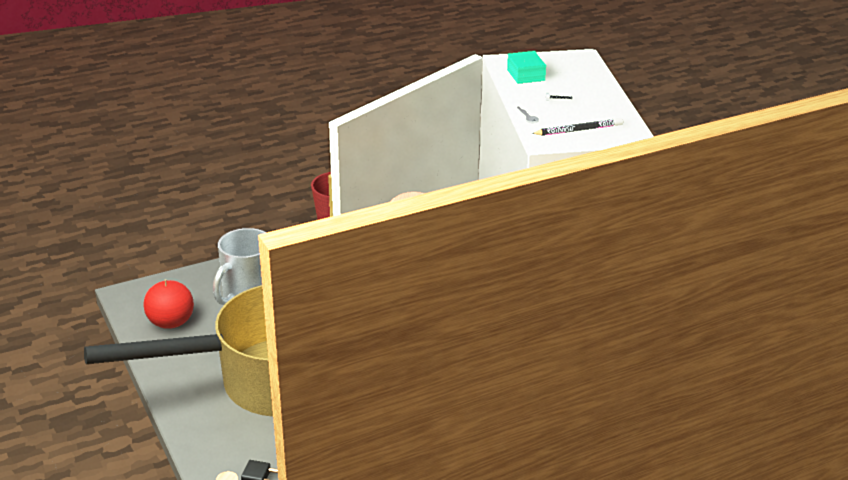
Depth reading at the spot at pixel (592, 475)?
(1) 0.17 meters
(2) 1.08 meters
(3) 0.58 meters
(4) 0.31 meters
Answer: (2) 1.08 meters
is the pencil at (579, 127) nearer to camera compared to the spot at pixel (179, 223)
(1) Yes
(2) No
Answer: (1) Yes
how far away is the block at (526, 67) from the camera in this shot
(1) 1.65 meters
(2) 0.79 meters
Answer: (1) 1.65 meters
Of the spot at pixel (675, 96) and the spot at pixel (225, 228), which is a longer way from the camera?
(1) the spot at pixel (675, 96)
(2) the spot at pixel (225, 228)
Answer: (1) the spot at pixel (675, 96)
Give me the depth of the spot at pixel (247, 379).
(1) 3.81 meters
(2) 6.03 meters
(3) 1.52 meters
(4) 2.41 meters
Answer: (3) 1.52 meters
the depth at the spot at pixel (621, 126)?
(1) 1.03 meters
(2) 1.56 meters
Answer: (2) 1.56 meters
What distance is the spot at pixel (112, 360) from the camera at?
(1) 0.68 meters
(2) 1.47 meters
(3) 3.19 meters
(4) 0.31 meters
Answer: (2) 1.47 meters
